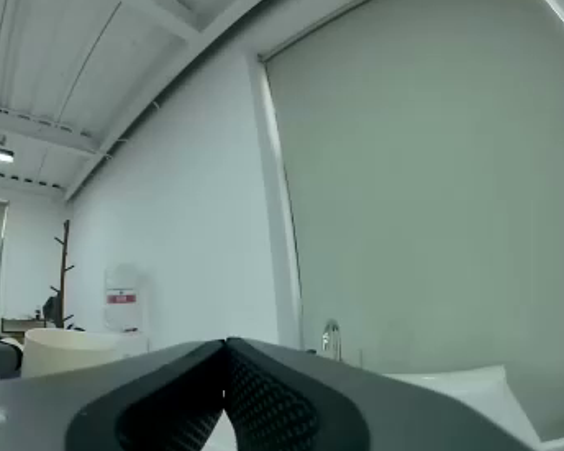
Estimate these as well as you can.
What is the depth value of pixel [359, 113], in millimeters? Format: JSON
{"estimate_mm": 1169}
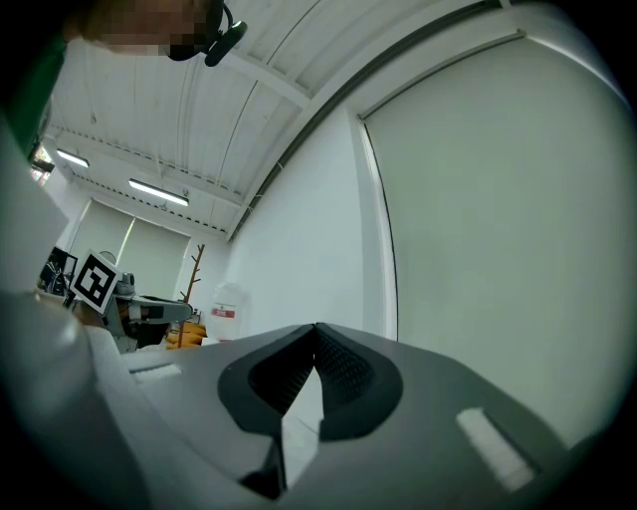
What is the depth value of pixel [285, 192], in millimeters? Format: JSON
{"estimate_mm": 1317}
